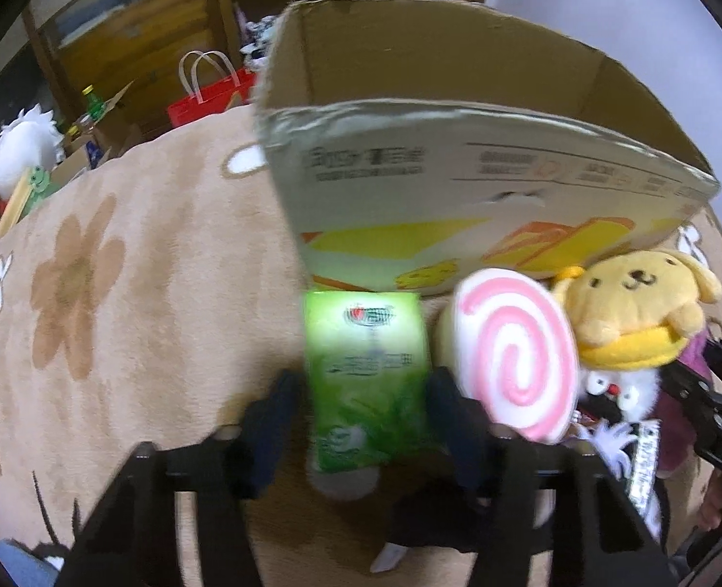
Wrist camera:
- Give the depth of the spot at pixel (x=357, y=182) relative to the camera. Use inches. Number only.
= 2.7
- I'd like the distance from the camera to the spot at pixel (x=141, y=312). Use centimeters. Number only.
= 14.4
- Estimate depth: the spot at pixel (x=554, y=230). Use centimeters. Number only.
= 10.1
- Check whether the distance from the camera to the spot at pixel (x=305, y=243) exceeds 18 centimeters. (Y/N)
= N
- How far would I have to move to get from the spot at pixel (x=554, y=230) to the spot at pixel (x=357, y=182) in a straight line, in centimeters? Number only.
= 8.6
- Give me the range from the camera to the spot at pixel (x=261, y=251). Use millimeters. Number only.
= 163
